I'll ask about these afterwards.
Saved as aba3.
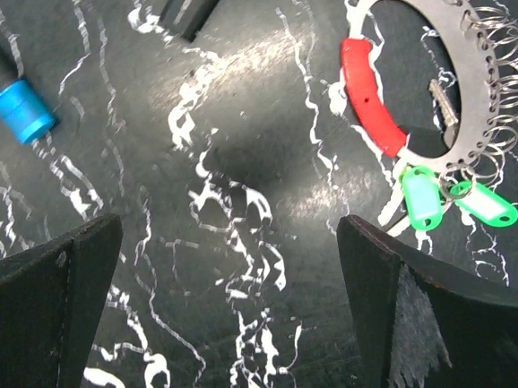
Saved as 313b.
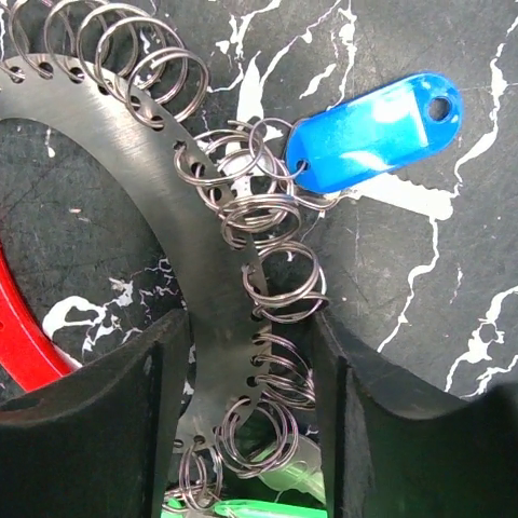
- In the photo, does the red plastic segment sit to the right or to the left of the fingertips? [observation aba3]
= right
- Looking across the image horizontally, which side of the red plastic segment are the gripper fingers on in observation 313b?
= right
